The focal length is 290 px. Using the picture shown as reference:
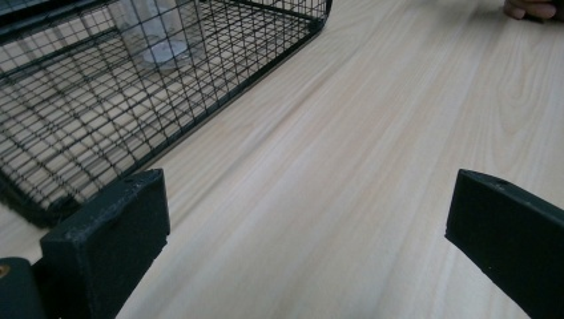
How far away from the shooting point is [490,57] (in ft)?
0.938

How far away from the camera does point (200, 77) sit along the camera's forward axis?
27.3cm

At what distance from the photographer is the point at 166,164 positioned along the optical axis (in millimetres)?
205

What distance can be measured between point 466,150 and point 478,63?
0.430 ft

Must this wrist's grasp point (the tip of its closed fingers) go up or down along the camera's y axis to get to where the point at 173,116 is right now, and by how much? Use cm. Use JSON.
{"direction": "up", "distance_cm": 4.3}

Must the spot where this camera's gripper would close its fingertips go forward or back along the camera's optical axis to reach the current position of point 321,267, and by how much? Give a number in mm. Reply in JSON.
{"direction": "forward", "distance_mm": 40}

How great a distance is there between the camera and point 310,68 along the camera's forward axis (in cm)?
28.3

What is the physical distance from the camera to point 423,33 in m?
0.324

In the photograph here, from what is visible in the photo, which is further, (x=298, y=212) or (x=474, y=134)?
(x=474, y=134)

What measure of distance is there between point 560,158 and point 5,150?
0.397 m

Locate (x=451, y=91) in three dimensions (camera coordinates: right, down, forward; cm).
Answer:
(14.9, -6.0, 25.2)

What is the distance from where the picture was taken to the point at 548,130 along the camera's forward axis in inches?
8.47

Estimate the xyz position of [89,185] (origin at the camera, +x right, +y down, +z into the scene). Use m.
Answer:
(-0.129, 0.017, 0.192)

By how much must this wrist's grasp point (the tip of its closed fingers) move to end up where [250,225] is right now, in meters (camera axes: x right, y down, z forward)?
(-0.028, 0.031, 0.058)

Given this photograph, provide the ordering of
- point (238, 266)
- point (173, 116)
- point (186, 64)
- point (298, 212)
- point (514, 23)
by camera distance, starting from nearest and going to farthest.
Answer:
point (238, 266) < point (298, 212) < point (173, 116) < point (186, 64) < point (514, 23)

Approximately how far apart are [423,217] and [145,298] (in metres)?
0.160

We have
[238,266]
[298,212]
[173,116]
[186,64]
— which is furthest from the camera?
[186,64]

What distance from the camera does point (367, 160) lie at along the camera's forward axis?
0.202m

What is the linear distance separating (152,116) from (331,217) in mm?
167

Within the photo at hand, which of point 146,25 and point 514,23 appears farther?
point 514,23

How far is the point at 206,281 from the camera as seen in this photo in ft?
0.494

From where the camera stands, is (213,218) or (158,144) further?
(158,144)

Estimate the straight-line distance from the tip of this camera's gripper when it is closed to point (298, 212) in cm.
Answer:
6.7

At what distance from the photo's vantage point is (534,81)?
257 millimetres

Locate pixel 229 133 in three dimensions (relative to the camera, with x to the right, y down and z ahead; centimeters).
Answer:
(-4.1, -2.0, 22.4)

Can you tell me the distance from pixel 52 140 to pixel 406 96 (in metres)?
0.289

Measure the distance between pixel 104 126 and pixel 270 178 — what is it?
5.70 inches
